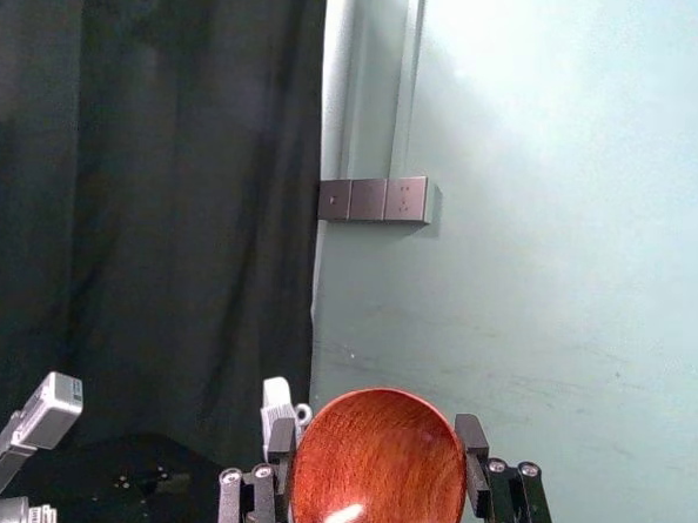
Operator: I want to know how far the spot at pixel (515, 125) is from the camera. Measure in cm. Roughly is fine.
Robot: 83 cm
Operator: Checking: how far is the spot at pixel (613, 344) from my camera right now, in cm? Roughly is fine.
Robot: 72 cm
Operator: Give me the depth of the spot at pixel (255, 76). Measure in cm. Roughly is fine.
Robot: 96 cm
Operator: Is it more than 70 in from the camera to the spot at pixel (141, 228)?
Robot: no
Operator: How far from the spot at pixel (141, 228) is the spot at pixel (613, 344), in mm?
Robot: 819 mm
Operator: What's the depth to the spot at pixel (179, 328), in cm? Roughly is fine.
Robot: 90 cm
